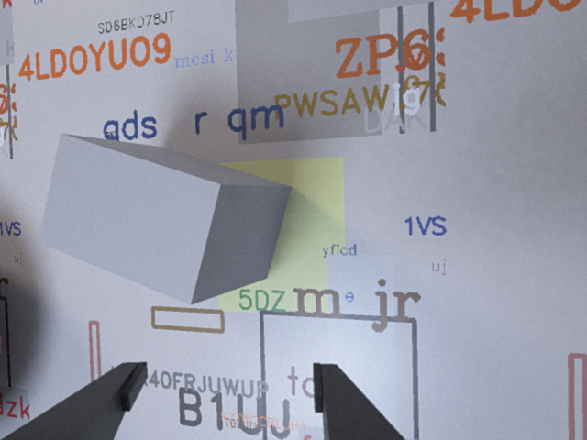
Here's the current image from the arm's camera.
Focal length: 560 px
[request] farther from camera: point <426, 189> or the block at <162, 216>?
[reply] My answer is point <426, 189>.
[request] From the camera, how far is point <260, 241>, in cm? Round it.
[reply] 21 centimeters, roughly.
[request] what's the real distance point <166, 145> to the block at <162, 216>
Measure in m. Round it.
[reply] Close to 0.08 meters.
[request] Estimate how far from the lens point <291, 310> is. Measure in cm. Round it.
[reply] Close to 23 centimeters.
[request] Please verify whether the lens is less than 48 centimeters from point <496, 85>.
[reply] Yep
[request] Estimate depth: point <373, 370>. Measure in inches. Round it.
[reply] About 9 inches from the camera.
